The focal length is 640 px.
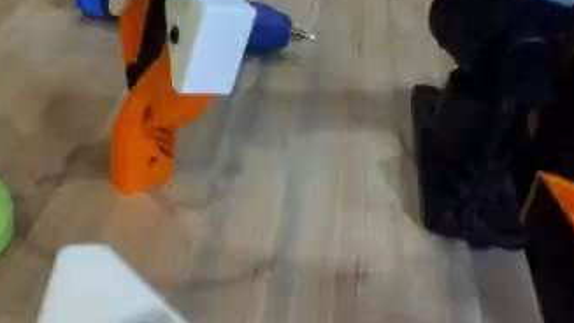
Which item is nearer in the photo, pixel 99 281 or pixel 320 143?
pixel 99 281

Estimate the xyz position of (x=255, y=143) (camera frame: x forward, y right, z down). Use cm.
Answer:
(49.2, -2.5, -1.4)

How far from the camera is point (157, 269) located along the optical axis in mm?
367

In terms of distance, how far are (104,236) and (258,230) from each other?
0.321 feet

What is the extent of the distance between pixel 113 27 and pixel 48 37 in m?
0.065

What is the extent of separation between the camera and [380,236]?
1.420ft

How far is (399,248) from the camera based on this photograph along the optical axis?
1.400 ft

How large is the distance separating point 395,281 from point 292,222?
0.076m

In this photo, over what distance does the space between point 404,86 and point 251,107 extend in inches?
6.39

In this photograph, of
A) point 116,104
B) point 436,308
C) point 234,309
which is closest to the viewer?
point 234,309

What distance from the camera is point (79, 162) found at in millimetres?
431

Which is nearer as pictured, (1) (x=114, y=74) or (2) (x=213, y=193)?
(2) (x=213, y=193)

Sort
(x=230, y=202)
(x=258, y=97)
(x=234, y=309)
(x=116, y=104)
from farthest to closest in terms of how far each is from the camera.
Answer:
(x=258, y=97)
(x=116, y=104)
(x=230, y=202)
(x=234, y=309)

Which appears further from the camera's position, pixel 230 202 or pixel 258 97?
pixel 258 97

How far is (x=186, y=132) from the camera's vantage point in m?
0.485

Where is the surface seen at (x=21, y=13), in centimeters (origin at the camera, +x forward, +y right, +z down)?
(59.2, -25.3, -14.1)

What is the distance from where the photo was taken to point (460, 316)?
15.27 inches

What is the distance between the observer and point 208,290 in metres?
0.363

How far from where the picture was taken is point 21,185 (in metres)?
0.401

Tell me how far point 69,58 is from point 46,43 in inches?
1.36

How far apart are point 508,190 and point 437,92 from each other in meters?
0.151

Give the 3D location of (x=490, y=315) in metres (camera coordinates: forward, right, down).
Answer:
(0.394, 0.121, 0.092)

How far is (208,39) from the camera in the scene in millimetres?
335
